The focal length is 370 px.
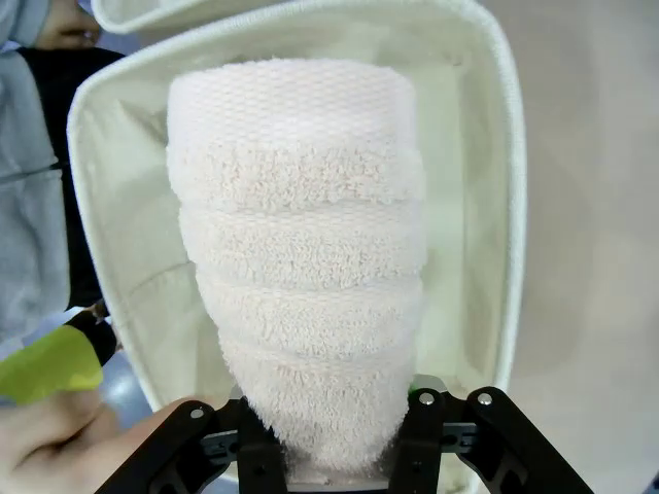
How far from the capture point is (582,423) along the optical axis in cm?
30.3

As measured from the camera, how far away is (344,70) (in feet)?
0.240

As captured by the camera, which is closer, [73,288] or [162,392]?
[162,392]

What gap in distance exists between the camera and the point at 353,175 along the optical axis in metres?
0.078

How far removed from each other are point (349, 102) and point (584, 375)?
0.350 meters

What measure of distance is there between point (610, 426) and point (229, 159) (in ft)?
1.478

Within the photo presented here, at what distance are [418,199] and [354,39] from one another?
132mm

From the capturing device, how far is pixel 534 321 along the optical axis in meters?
0.279

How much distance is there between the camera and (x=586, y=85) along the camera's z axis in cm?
20.5

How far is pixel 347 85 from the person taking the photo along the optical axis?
0.242 ft

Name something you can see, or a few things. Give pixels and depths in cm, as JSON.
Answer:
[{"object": "cream towel", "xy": [304, 258], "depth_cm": 8.1}]

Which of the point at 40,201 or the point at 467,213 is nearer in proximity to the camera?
the point at 467,213

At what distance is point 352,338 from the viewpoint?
0.086 m

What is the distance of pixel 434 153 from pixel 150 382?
0.252 meters

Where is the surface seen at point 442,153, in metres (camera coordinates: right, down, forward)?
(0.080, -0.070, 0.250)

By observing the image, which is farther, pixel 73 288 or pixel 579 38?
pixel 73 288

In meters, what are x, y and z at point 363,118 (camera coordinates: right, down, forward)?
(0.007, -0.029, 0.077)

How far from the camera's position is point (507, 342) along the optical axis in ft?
0.482
